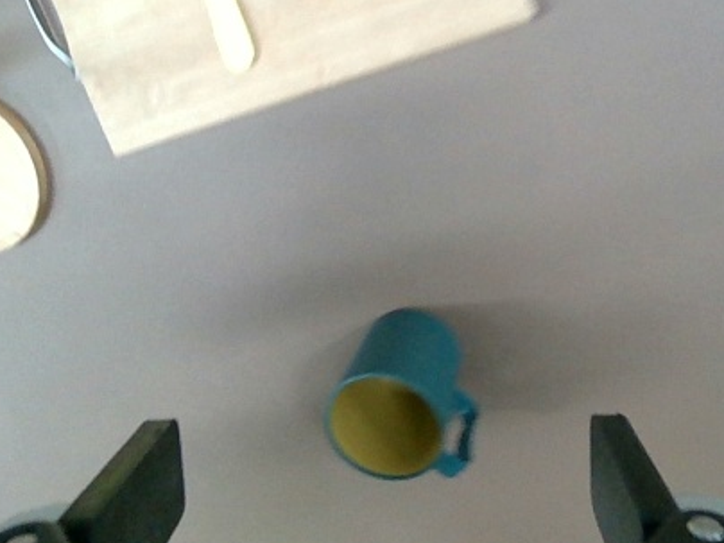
Determine how far the end effector tips are from the cup. [centimetres] I estimate 35.2 centimetres.
